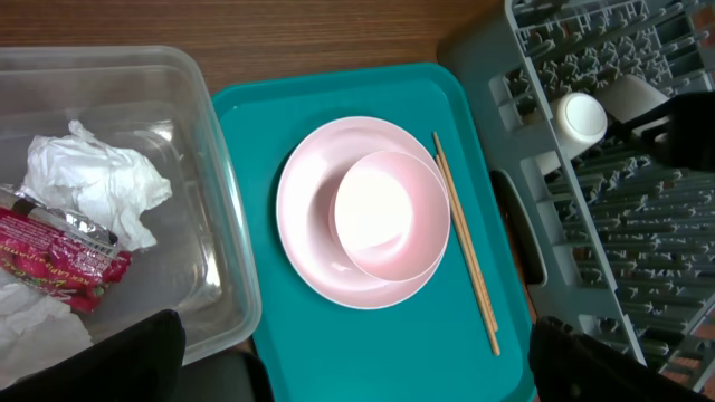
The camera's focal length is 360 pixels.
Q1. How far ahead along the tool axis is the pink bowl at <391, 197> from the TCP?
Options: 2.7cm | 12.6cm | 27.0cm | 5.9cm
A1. 27.0cm

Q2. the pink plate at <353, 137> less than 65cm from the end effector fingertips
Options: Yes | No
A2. Yes

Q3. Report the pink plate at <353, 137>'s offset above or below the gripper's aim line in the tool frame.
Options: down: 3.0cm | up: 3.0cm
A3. down: 3.0cm

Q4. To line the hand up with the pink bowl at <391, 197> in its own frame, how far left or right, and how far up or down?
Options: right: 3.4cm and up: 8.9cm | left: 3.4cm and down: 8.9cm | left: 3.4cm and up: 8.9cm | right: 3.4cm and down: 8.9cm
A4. right: 3.4cm and down: 8.9cm

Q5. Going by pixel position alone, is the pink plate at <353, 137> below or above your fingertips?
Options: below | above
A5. above

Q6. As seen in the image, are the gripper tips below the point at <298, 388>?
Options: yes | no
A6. no

